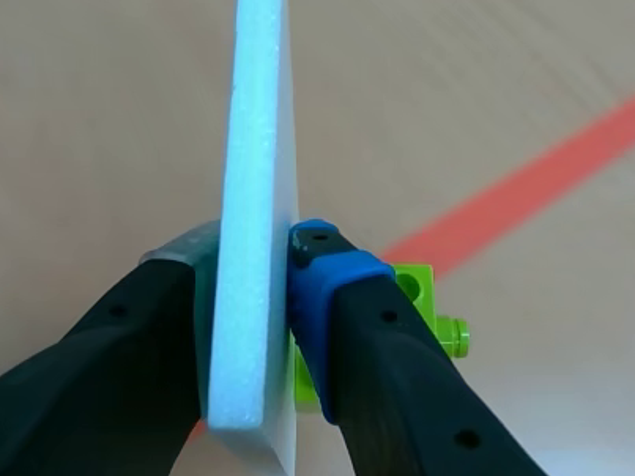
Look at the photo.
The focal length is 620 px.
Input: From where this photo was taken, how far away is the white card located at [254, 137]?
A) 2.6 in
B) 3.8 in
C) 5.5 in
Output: B
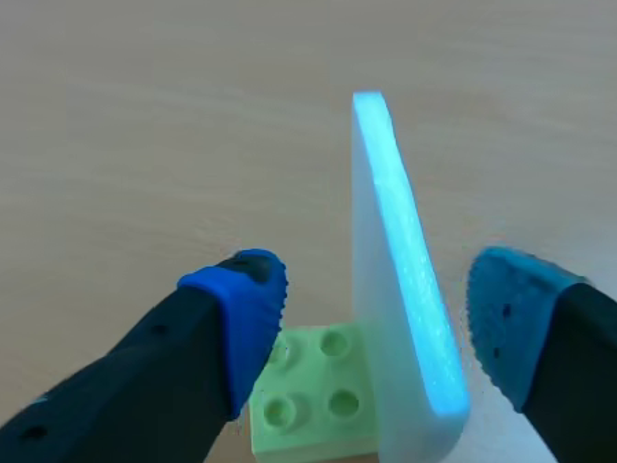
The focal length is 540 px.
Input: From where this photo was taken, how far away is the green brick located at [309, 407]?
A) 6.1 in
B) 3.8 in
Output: A
